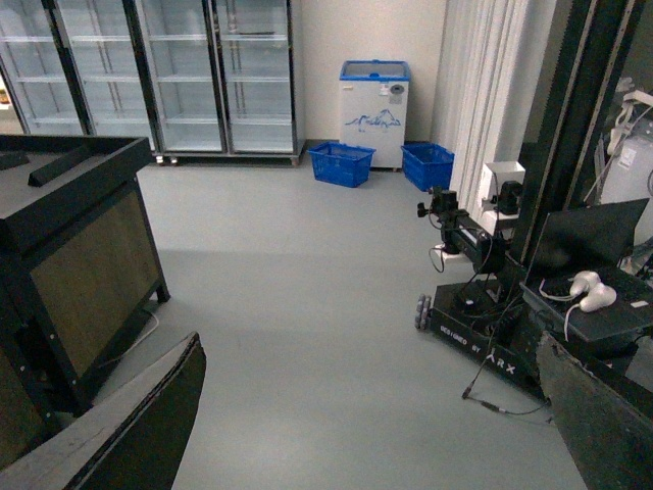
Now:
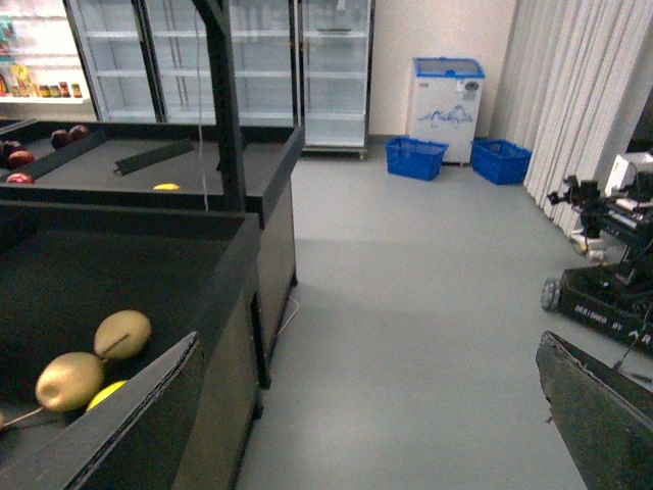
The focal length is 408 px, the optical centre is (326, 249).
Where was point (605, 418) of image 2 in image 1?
on the gripper
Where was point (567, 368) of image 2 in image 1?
on the gripper
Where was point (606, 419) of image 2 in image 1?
on the gripper
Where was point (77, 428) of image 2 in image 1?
on the gripper
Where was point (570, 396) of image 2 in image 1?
on the gripper
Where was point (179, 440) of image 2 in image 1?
on the gripper
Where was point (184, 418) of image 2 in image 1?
on the gripper
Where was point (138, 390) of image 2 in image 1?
on the gripper
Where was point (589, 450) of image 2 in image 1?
on the gripper
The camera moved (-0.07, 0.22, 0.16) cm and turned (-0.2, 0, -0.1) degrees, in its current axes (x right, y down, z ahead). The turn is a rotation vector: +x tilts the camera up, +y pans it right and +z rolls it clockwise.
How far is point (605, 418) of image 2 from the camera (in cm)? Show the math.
Match in image 1: it moves with the camera, so can't triangulate
Depth by eye ≈ 7.8 cm
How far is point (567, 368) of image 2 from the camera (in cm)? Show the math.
Match in image 1: it moves with the camera, so can't triangulate
Depth by eye ≈ 8.8 cm
